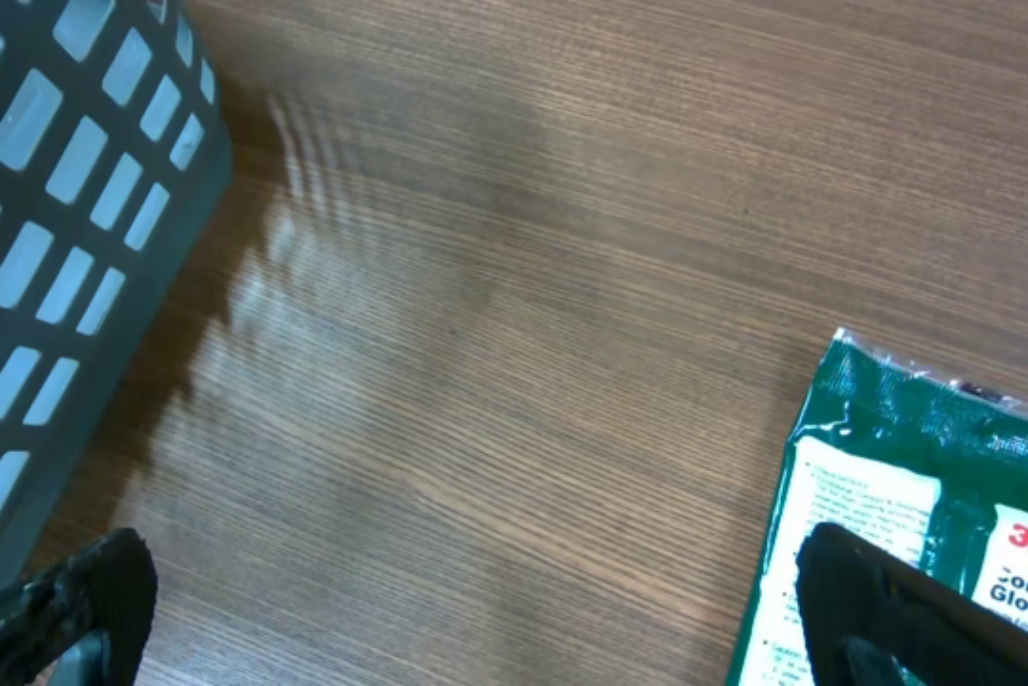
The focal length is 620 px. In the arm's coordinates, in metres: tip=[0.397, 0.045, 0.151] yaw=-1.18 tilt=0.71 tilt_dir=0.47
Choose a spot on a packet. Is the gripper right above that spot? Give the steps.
Packet: pixel (929, 464)
Where the gripper would land: (502, 526)
Gap right in the picture: about 0.165 m
Gap up in the picture: about 0.025 m
Picture right, in the arm's axes = (cos(yaw), sin(yaw)) = (cos(-1.18), sin(-1.18)) = (0.381, -0.925)
Picture up, in the arm's axes = (-sin(yaw), cos(yaw)) = (0.925, 0.381)
Move = gap right * picture right + gap up * picture up = 0.165 * (0.381, -0.925) + 0.025 * (0.925, 0.381) = (0.086, -0.143) m
Goal = tip + move = (0.397, 0.045) + (0.086, -0.143) = (0.483, -0.098) m
Distance to move = sqrt(0.086^2 + (-0.143)^2) = 0.167 m
Lined up (within 0.02 m)? 0.167 >= 0.02, so no
